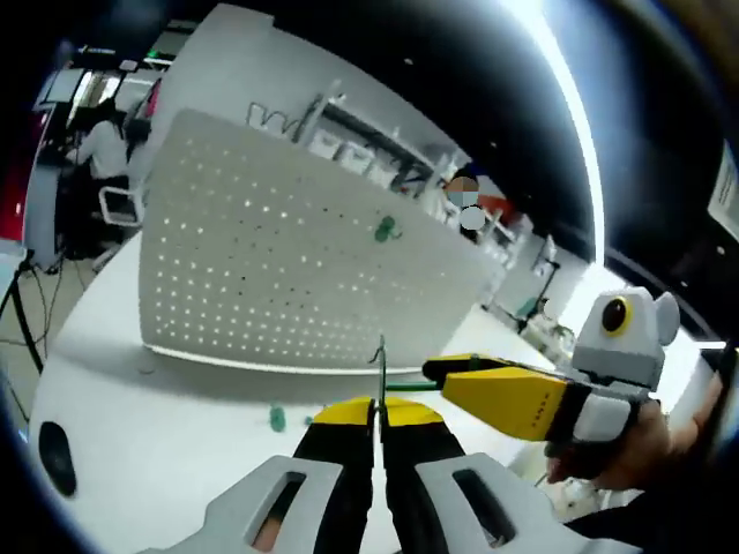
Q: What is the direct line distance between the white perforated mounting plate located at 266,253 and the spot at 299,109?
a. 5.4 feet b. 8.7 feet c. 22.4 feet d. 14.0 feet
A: b
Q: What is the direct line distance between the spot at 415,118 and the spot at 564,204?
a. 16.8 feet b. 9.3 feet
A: b
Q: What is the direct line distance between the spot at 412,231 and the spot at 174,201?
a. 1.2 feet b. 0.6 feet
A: a
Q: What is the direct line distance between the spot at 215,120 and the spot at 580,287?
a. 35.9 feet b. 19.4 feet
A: b
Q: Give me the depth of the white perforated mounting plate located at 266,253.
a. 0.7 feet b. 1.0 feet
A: b
